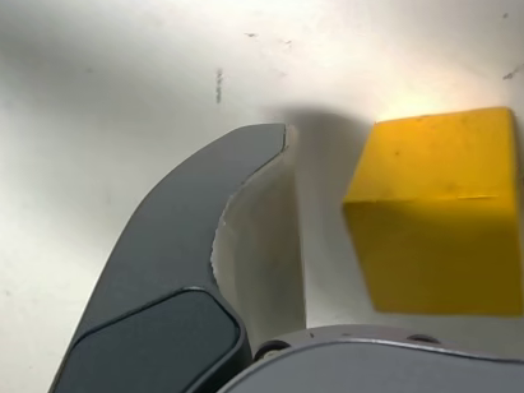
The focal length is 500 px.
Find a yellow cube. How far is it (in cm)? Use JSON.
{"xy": [431, 199], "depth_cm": 11.4}
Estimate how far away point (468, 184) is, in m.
0.115
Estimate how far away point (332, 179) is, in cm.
17.1
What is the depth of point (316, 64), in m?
0.148
